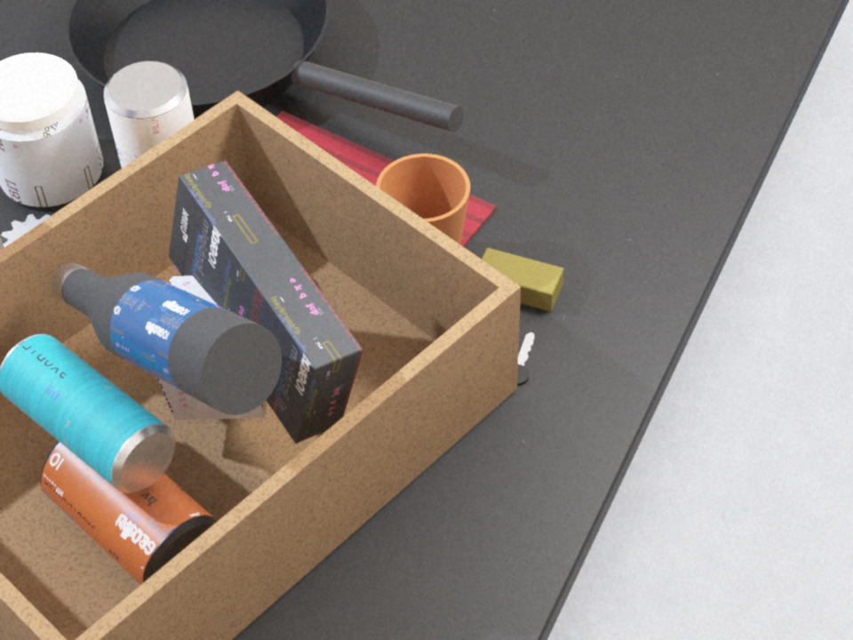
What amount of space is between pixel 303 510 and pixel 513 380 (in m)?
0.22

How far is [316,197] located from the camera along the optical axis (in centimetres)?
120.7

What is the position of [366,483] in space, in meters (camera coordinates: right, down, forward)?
(-0.042, 0.113, 1.072)

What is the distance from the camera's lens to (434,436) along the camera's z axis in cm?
111.3

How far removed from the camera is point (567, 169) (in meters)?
1.33

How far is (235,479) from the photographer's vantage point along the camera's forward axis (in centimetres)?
112.7

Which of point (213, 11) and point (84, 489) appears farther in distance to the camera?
point (213, 11)

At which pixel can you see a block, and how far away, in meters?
(530, 276), 1.222 meters

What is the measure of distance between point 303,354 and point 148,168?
25.4cm

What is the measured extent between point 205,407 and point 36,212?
0.31 meters

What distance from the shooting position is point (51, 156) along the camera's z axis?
1.26m

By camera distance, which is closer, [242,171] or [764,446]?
[242,171]

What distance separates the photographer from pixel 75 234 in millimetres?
1154

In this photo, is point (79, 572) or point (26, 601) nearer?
point (26, 601)

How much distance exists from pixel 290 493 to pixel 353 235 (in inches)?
10.68

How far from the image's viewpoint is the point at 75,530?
3.619 ft

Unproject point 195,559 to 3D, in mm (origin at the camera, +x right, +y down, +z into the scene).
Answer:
(-142, 148, 952)

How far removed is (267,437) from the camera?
1.15m

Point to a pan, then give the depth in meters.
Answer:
[232,52], 1.428 meters
